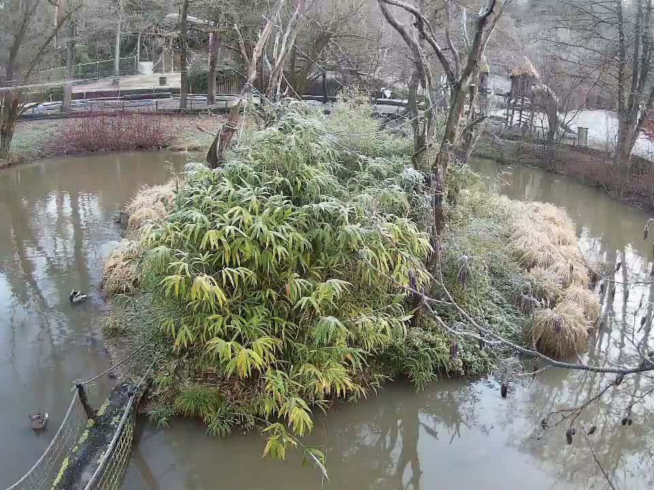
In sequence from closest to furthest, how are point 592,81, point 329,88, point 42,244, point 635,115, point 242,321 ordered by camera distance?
point 242,321 → point 42,244 → point 635,115 → point 592,81 → point 329,88

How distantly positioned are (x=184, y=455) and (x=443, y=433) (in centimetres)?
237

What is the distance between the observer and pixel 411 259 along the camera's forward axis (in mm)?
6148

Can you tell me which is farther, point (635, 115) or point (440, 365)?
point (635, 115)

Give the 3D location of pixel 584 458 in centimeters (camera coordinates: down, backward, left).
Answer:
(190, -587, -230)

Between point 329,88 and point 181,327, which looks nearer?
point 181,327

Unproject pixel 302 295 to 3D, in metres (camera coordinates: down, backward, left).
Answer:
(0.43, -5.66, 0.21)

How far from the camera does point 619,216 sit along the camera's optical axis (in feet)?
42.5

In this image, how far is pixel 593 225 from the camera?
1250 centimetres

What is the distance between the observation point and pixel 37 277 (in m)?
9.18

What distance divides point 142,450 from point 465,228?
4673 mm

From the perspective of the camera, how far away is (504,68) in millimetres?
19665

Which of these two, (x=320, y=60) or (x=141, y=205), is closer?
(x=141, y=205)

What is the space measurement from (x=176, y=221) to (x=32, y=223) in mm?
6634

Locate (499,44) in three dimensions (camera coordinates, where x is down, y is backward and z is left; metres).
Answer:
(-5.93, -19.54, -5.09)

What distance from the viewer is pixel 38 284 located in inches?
352

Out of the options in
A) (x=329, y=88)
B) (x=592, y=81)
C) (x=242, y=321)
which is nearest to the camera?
(x=242, y=321)

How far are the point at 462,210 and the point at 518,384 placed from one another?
224cm

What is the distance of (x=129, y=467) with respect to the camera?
5.49 meters

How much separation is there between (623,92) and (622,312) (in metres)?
6.94

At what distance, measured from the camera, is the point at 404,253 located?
5935 mm

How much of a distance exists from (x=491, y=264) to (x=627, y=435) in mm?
3017

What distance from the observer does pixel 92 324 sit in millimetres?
7914
